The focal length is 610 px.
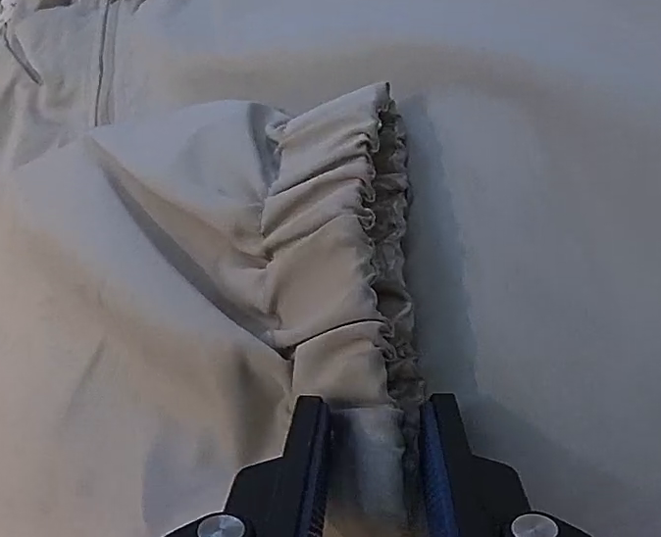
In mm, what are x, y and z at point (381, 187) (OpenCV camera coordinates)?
(12, -18, 136)

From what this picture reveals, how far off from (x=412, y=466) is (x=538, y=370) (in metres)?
0.030

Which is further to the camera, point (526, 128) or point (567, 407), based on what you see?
point (526, 128)

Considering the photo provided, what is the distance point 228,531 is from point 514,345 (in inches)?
2.61

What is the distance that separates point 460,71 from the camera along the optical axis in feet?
0.481

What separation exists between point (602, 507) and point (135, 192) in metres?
0.158

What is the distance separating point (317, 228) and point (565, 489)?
0.074 metres

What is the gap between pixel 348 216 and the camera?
0.416 ft

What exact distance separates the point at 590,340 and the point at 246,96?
0.135 metres

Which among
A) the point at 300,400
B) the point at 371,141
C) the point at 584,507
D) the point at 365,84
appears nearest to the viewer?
the point at 584,507

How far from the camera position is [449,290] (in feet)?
0.414

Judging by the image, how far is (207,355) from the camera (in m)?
0.140

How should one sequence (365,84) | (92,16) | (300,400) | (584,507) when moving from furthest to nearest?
(92,16) → (365,84) → (300,400) → (584,507)

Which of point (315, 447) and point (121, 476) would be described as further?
point (121, 476)

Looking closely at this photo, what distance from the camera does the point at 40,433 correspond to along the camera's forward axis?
19.4 centimetres

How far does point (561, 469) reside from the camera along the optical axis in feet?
0.328

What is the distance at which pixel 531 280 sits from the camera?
117mm

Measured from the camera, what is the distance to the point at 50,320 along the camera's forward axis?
0.212 meters

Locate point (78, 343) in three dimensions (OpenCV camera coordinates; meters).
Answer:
(-0.088, 0.026, 0.196)

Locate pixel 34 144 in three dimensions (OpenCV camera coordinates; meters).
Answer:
(-0.150, -0.062, 0.275)

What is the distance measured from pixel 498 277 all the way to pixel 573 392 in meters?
0.029

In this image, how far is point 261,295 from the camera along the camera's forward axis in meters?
0.138

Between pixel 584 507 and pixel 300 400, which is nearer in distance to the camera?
pixel 584 507
